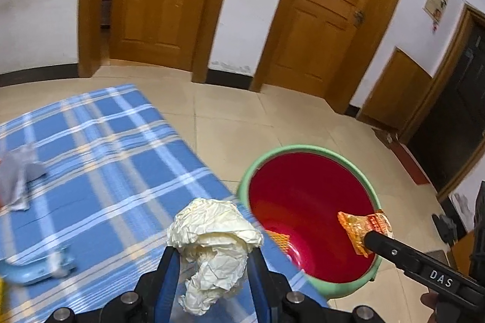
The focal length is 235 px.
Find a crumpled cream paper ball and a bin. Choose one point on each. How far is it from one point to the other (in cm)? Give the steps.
Crumpled cream paper ball: pixel (215, 241), depth ≈ 11.1 cm
Bin: pixel (246, 178), depth ≈ 31.6 cm
Difference in the image plane ≈ 6.0 cm
Depth difference = 31.6 - 11.1 = 20.5 cm
Straight-line distance = √(difference in the image plane² + depth difference²) = √(6.0² + 20.5²) = 21.4 cm
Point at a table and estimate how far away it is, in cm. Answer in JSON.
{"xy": [127, 155], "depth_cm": 25.4}
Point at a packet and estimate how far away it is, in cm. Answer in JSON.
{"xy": [363, 225], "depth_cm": 19.2}
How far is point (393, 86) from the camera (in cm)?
159.6
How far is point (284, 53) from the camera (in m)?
1.650
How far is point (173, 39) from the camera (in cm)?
153.5
